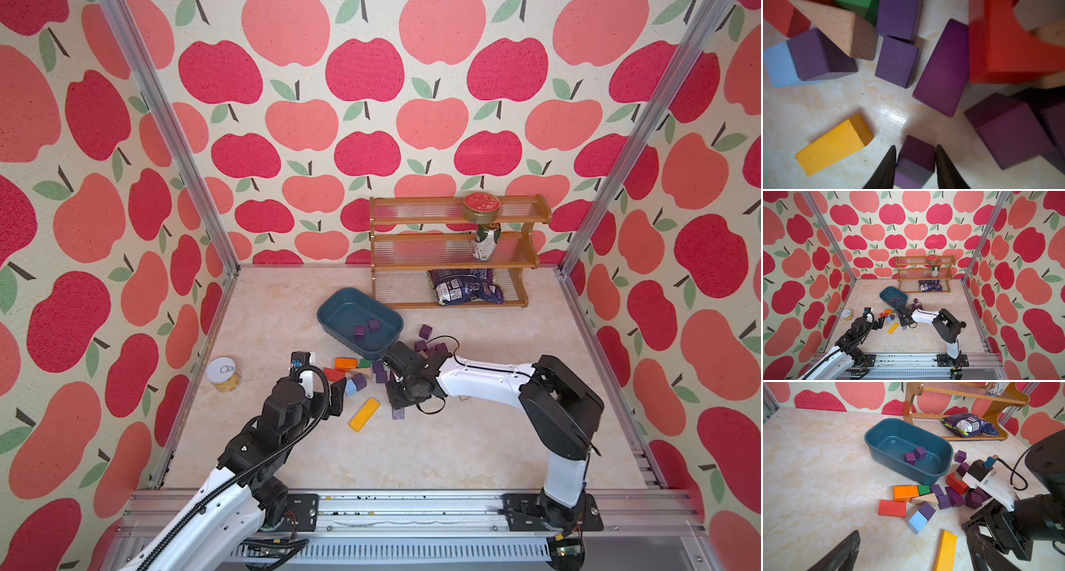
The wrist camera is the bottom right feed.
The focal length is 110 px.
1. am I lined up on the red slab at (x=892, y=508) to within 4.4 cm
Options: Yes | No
No
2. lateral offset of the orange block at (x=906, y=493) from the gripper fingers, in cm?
1.5 cm to the left
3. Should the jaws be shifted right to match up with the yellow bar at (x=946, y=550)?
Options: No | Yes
Yes
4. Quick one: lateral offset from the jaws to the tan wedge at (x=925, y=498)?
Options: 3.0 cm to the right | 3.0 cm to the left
3.0 cm to the right
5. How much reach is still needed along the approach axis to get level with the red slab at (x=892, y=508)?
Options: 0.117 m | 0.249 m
0.117 m
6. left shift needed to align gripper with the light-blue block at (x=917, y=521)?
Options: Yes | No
No
